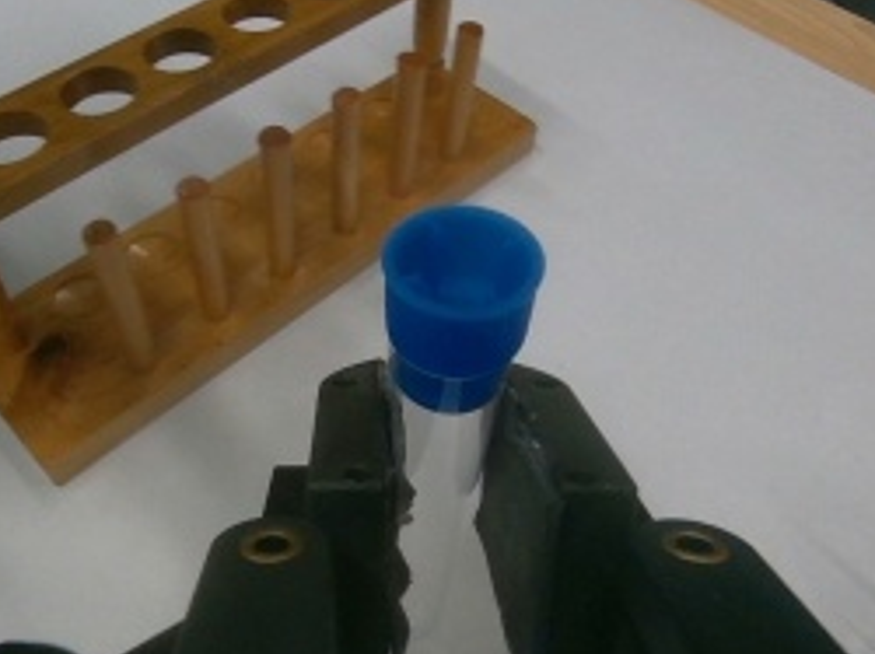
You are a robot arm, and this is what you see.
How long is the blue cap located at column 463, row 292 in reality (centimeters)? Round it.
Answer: 2
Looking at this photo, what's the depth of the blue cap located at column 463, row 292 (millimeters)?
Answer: 73
